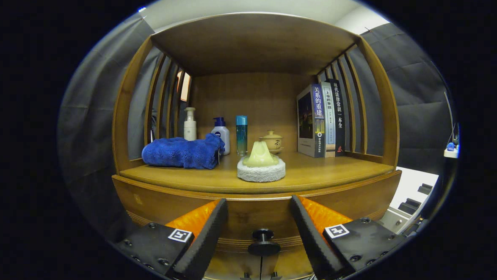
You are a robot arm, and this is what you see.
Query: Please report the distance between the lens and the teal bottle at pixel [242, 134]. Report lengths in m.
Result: 0.486 metres.
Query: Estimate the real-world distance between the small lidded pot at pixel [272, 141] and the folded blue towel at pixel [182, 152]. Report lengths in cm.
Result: 30.6 centimetres.
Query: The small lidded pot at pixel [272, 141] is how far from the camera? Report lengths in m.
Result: 0.471 metres.
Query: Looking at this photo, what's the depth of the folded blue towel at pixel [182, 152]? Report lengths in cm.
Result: 25.7 centimetres.
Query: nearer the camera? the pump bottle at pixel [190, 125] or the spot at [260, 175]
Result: The spot at [260, 175].
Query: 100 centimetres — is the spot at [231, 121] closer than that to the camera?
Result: Yes.
